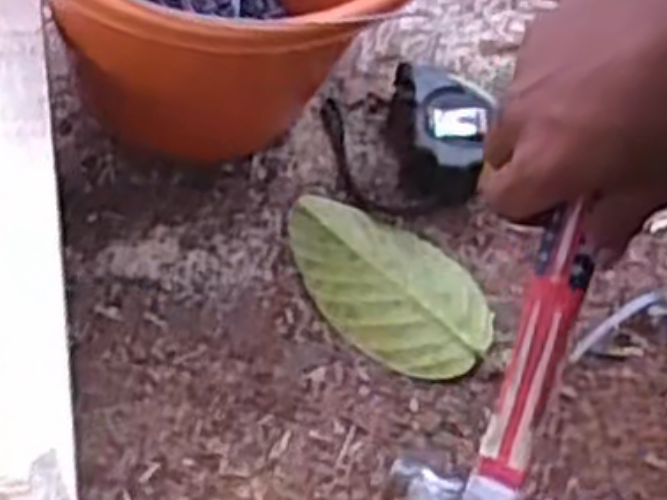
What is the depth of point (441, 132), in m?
0.736
